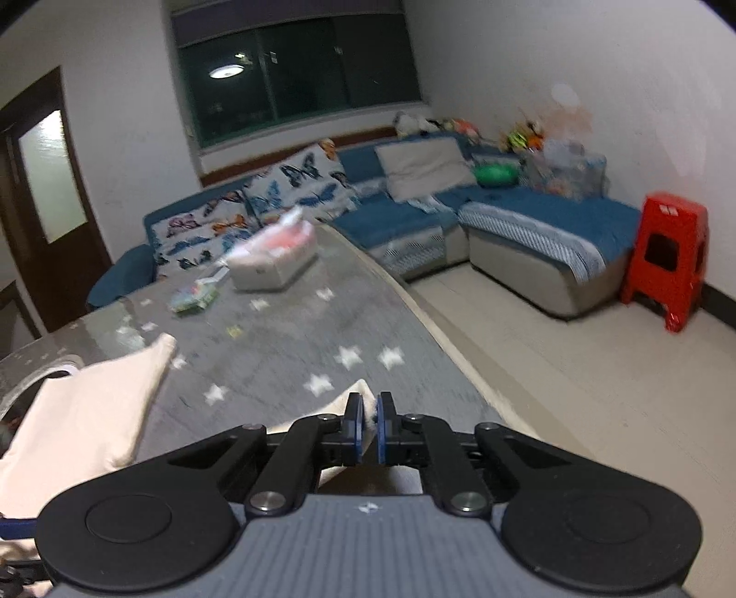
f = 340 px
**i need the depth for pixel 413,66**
About 257 cm.

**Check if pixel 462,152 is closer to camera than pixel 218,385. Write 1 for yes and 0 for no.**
0

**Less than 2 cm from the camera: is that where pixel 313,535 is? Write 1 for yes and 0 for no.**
0

